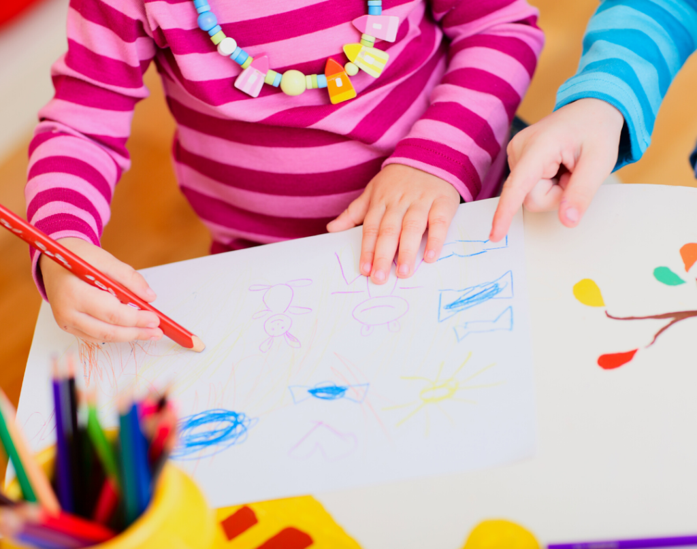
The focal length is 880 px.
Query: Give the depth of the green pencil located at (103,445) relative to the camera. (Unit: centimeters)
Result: It's about 40.1 cm away.
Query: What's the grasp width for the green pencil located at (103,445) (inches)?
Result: Probably around 0.3 in.
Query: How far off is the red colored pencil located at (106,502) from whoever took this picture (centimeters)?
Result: Estimated at 39.9 cm.
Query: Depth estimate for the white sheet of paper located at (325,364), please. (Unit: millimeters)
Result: The camera is 582 mm from the white sheet of paper located at (325,364).
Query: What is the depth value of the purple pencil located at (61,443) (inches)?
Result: 15.9 in from the camera.
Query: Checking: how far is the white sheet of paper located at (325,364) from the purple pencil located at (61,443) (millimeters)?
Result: ~213 mm
